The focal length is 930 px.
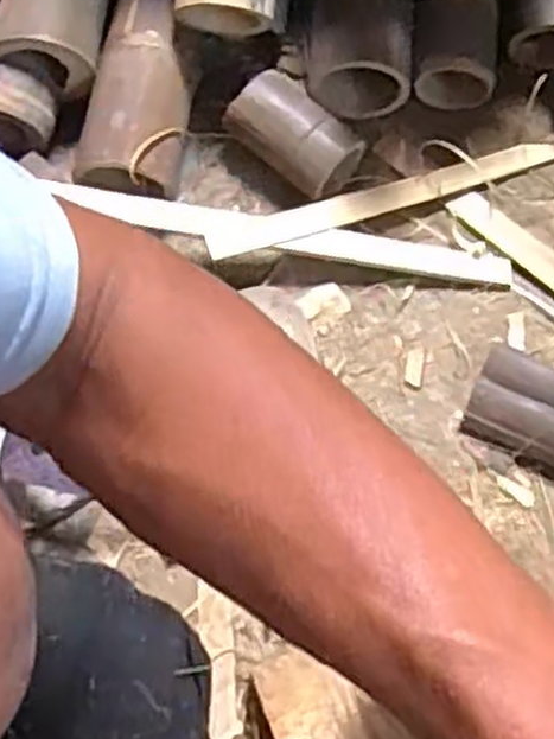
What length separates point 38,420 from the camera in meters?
0.315

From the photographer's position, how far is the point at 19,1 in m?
0.633

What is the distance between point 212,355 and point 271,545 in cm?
6.2

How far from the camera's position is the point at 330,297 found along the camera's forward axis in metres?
0.665

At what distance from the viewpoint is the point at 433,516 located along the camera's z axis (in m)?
0.285

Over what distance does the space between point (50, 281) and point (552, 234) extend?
498 mm

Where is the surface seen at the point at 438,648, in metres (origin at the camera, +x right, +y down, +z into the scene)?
(0.044, 0.073, 0.263)

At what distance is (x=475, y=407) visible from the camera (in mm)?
636

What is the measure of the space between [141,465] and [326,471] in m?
0.057

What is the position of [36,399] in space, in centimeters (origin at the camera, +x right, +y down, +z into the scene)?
(-7.6, 0.8, 30.5)

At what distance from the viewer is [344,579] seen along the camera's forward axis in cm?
27.8

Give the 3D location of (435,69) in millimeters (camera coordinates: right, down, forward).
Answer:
(118, -222, 660)

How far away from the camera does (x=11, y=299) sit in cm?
26.4

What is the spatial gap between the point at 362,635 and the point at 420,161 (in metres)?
0.482

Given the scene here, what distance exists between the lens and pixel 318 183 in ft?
2.138

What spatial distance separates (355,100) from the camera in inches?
26.54

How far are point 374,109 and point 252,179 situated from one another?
0.353 ft
